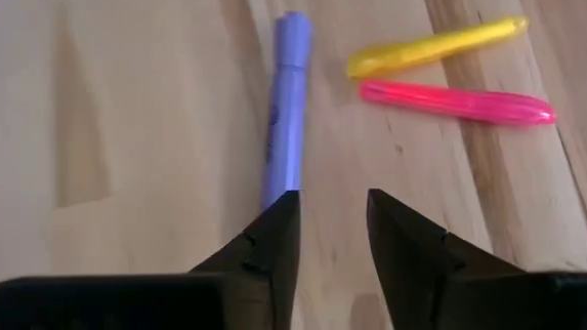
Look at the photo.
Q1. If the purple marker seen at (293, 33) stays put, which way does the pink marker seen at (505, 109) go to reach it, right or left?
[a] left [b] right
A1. a

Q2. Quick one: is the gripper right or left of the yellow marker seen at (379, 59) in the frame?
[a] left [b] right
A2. a

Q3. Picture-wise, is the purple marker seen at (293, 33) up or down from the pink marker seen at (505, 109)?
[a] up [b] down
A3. a

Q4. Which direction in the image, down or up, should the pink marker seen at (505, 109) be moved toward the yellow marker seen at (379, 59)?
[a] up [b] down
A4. a

